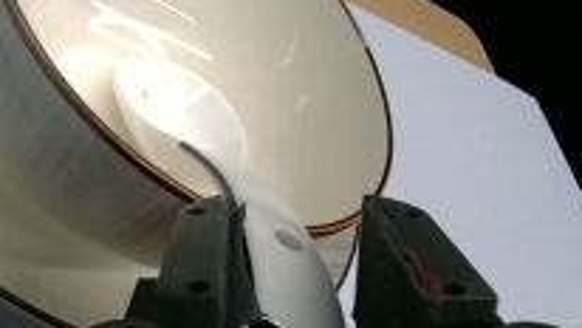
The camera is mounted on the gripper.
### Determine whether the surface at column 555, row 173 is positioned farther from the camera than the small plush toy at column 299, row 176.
I don't see the small plush toy anywhere in the frame.

### At which pixel can you see the spoon, and how far away, in millimetres?
column 289, row 275, 91 millimetres

